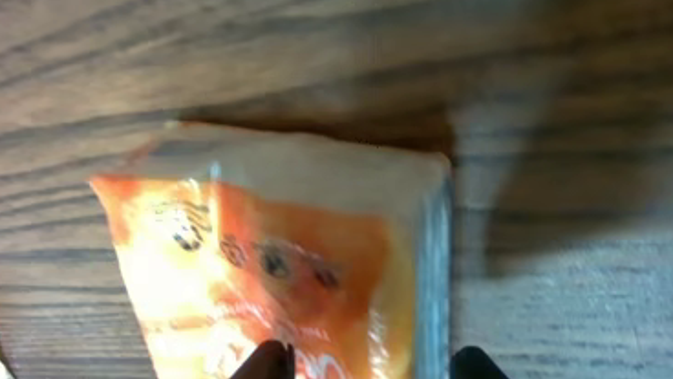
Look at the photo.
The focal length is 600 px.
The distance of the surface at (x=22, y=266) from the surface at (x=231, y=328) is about 8.0 cm.
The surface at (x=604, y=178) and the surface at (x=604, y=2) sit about 2.7 cm from each other.
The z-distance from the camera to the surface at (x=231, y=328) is 9.9 cm.
